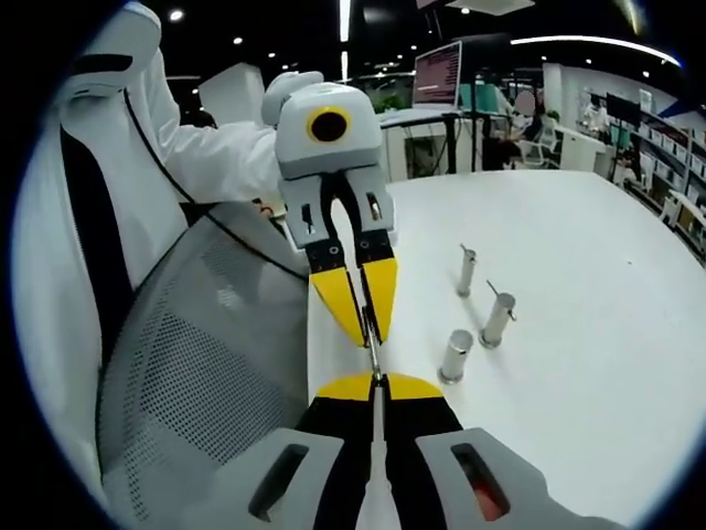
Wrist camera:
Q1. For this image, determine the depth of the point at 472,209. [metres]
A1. 0.434 m

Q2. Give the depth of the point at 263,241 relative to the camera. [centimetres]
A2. 31.0 cm

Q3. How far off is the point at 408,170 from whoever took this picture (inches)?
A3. 80.6 in

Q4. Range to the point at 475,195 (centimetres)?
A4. 47.8 cm

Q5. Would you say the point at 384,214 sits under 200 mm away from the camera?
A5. yes

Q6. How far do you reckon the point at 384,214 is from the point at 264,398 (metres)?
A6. 0.211 m

